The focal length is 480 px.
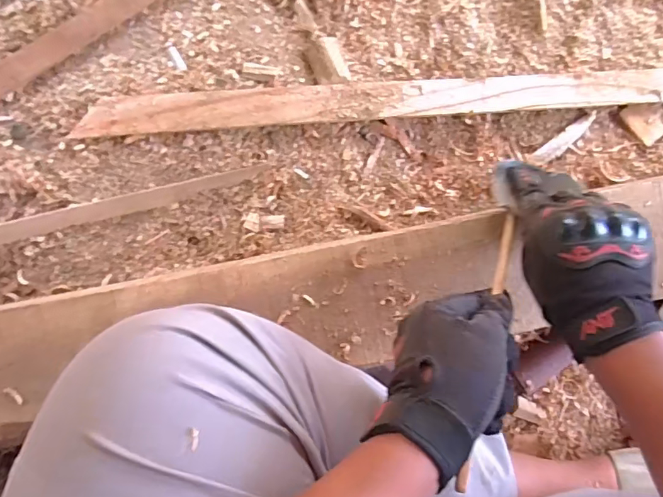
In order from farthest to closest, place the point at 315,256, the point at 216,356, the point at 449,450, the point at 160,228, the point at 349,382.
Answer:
the point at 160,228, the point at 315,256, the point at 349,382, the point at 216,356, the point at 449,450

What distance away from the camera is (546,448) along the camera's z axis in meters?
0.520

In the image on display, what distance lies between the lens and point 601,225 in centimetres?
34.9

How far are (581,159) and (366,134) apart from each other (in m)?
0.243

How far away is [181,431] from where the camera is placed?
286mm

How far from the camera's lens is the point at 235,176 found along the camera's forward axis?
49.4 centimetres

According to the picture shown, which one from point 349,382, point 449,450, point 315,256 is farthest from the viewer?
point 315,256

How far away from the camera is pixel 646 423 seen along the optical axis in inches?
12.46

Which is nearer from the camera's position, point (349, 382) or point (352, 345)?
point (349, 382)

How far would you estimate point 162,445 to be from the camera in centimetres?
28.0

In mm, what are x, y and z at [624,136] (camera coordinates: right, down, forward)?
(333, -128, 522)

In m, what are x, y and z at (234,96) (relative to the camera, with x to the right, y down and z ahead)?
(-0.094, -0.149, 0.485)

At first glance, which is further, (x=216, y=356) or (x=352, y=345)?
(x=352, y=345)

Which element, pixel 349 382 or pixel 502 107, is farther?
pixel 502 107

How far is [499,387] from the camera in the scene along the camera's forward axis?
11.84 inches

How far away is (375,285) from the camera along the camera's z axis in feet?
1.444

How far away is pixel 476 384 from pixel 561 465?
0.984 ft

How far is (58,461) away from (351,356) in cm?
23.2

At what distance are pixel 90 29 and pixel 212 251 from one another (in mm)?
234

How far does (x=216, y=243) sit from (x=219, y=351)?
20.0cm

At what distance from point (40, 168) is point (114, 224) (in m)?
0.079

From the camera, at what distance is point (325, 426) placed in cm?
34.6

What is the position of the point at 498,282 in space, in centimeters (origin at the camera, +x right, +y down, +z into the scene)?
(14.0, 2.9, 39.3)
